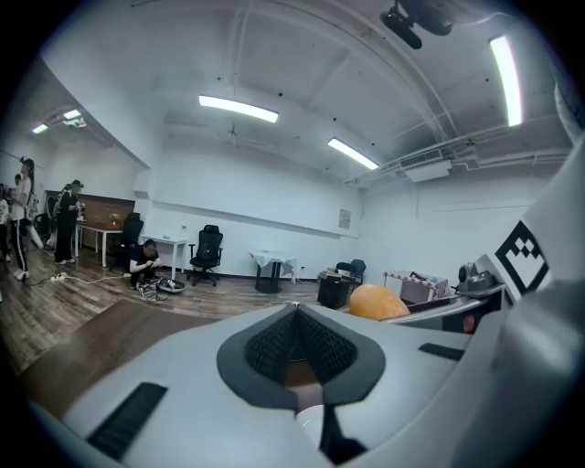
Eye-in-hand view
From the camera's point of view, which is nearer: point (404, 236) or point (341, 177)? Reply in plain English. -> Point (404, 236), by the look of it.
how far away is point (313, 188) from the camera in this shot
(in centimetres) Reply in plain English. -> About 367cm from the camera.
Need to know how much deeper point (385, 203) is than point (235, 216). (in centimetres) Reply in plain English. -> 59cm, approximately.
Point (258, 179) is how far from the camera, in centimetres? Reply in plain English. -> About 311cm.
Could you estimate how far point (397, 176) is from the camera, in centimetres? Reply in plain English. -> Looks like 320cm.
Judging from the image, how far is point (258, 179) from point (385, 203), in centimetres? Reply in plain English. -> 356cm
